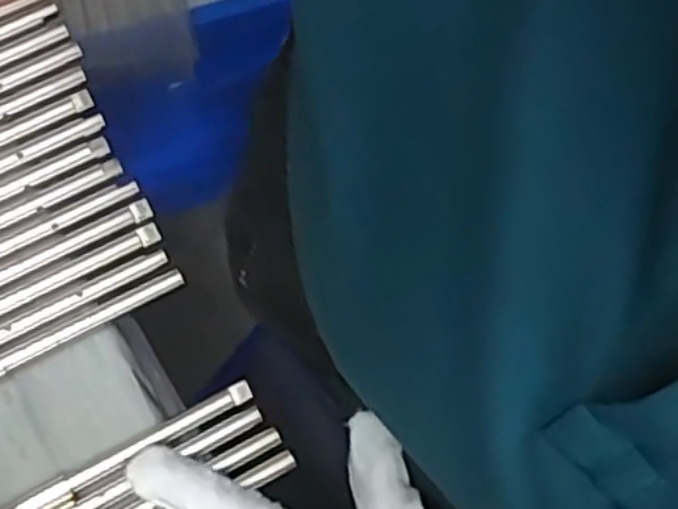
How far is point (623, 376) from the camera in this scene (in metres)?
0.192

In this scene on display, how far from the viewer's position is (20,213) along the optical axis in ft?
1.008

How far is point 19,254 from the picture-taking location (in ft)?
0.995

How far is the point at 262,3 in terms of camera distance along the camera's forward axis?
744mm

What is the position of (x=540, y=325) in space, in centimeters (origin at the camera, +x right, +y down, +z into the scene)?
(4.4, 1.7, 19.7)

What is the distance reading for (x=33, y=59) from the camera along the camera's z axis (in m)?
0.326

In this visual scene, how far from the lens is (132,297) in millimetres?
305

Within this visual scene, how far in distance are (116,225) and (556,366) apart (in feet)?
0.587

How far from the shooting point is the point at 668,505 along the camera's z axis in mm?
194

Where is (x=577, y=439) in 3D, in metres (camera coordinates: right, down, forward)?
(0.055, 0.044, 0.202)

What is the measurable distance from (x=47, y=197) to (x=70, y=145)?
2.3 cm

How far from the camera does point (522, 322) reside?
199 millimetres

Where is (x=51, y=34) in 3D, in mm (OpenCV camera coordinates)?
(-113, -85, 330)

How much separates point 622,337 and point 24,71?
0.794ft

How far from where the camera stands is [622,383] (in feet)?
0.630

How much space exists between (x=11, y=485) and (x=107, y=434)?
3.9cm
